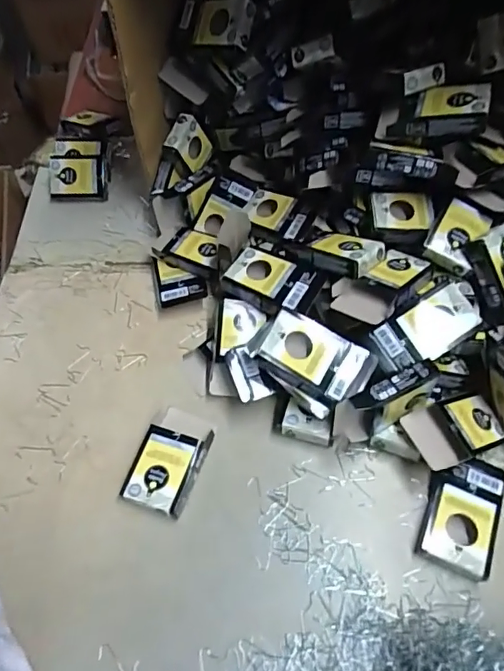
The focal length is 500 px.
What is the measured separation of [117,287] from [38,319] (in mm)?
98

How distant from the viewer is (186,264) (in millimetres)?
572

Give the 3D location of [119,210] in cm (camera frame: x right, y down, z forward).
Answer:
(-18.0, -17.0, 67.8)

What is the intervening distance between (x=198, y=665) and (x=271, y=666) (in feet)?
0.186

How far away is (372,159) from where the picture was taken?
48.4cm

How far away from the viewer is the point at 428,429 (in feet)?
1.478

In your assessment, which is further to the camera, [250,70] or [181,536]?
[250,70]

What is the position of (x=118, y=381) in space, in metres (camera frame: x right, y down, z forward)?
(-0.142, 0.049, 0.531)

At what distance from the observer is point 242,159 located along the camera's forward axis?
0.645 meters

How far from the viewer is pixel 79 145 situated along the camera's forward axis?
26.75 inches

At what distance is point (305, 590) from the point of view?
0.419 metres

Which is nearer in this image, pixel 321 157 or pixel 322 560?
pixel 322 560

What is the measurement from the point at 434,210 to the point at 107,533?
0.443 metres

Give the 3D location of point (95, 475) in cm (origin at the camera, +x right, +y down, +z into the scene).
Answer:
(-14.8, 13.3, 47.4)

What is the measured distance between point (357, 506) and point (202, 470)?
148mm

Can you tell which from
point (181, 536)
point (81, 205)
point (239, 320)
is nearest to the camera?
point (181, 536)

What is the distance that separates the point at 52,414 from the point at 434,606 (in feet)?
1.298

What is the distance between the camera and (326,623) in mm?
404

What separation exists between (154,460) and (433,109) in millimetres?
416

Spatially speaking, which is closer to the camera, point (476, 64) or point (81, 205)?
point (476, 64)

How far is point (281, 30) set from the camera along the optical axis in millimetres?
594

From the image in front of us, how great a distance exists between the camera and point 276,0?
528 millimetres

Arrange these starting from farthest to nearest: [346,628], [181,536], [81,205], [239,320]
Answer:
1. [81,205]
2. [239,320]
3. [181,536]
4. [346,628]
